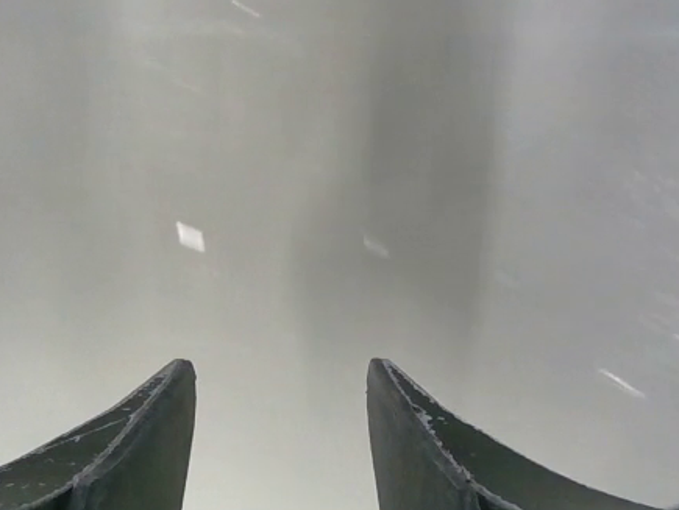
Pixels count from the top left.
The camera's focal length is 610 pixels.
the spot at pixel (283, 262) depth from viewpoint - 19.1cm.
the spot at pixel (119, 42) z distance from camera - 18.7cm.
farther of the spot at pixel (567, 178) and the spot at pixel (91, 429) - The spot at pixel (567, 178).
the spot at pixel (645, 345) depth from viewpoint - 16.7cm.
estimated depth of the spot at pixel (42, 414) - 23.9cm.
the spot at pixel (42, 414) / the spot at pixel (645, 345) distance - 22.0cm.
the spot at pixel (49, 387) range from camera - 23.4cm.
